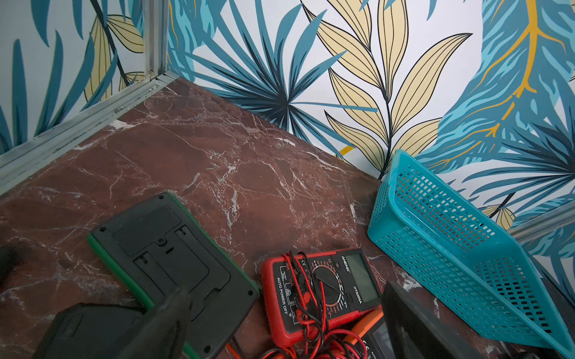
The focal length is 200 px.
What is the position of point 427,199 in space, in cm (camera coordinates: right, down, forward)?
(36.0, 5.0, 51.7)

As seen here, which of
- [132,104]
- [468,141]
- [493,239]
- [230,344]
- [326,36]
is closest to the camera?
[230,344]

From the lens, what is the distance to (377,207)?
16.86 inches

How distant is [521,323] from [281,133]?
0.532 metres

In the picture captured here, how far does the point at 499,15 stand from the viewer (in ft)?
1.221

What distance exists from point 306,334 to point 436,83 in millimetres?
533

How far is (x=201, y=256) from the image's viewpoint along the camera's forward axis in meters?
0.221

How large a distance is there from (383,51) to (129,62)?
1.755 ft

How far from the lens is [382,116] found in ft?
1.679

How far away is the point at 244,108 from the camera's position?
21.08 inches

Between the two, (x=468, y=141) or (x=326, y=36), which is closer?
(x=326, y=36)

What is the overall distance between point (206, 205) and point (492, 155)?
726mm

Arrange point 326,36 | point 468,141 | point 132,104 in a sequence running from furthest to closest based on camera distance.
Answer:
point 468,141
point 326,36
point 132,104

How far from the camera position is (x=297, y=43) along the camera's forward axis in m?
0.433

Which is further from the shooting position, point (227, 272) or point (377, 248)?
point (377, 248)

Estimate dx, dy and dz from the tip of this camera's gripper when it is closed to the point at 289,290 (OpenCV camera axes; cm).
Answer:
(0.3, 7.5, 14.4)

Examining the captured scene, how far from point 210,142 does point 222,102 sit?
0.144 metres

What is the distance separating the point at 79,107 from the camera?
1.156 ft

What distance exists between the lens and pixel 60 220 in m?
0.216

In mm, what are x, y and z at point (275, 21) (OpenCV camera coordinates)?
(-22, -302, 413)

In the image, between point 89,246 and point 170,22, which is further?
point 170,22

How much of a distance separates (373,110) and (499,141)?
1.117ft

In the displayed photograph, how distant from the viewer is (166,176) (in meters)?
0.301

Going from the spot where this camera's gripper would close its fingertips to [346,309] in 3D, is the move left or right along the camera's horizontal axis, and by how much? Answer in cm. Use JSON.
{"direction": "right", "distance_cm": 7.8}

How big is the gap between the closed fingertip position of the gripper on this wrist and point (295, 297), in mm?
157

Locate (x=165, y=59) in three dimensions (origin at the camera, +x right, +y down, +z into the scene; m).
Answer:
(-0.289, -0.264, 0.478)

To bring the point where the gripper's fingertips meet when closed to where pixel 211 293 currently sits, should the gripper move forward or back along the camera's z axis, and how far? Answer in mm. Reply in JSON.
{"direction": "forward", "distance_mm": 108}
